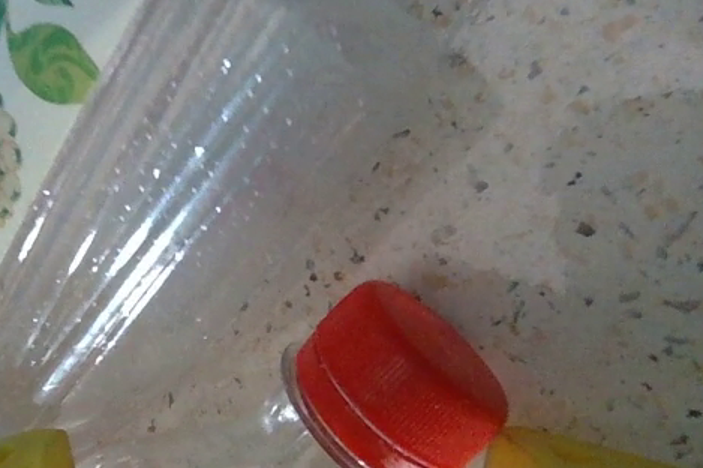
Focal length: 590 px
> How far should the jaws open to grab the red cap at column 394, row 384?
2.9 centimetres.
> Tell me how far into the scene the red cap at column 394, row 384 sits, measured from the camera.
8.3 centimetres.
